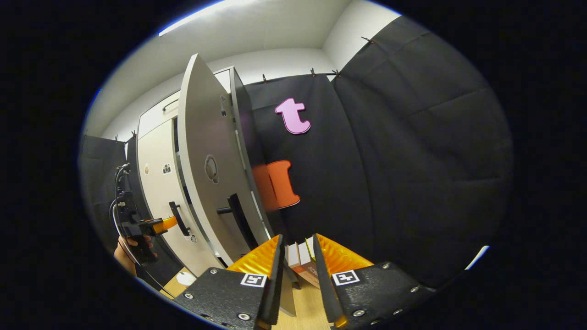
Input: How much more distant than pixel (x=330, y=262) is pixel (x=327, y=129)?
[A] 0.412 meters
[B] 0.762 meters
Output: [B] 0.762 meters
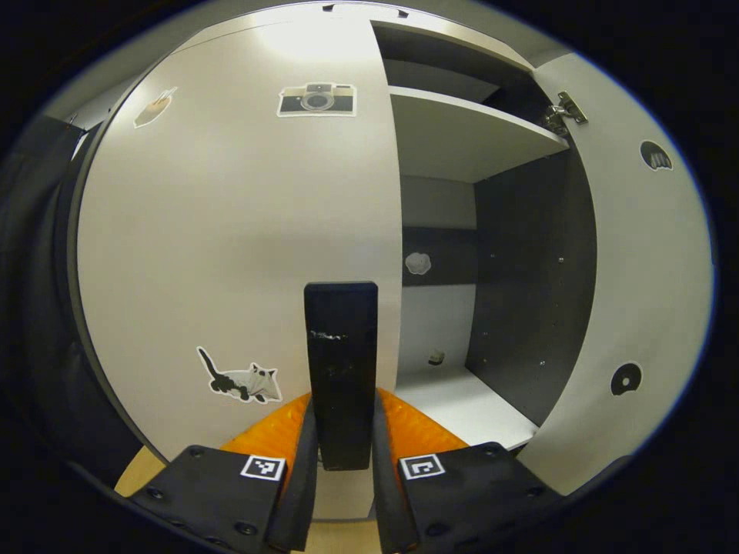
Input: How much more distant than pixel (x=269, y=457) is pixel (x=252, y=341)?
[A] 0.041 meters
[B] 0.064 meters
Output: [B] 0.064 meters
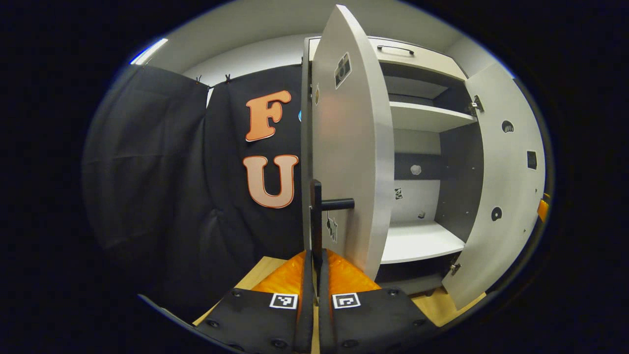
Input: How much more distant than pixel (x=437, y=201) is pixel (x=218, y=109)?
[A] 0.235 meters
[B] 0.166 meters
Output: [A] 0.235 meters
